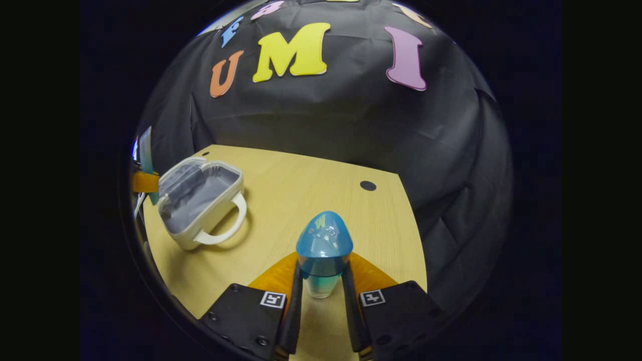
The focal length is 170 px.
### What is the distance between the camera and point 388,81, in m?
About 0.409 meters.

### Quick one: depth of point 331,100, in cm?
That's 51.2 centimeters.

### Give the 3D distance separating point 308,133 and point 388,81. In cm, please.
Around 39.7 centimeters, point to point.

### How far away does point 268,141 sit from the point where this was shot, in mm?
Point 268,141 sits about 700 millimeters away.

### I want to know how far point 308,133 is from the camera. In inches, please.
That's 24.7 inches.

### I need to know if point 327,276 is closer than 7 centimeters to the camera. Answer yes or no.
no

